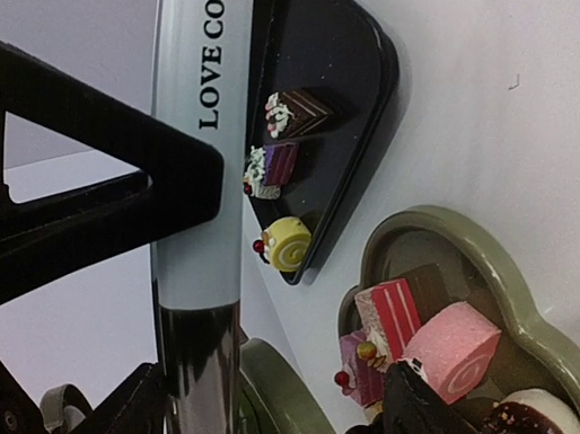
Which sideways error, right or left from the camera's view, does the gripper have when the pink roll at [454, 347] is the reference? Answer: left
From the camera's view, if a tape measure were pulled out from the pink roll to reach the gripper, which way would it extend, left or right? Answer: left
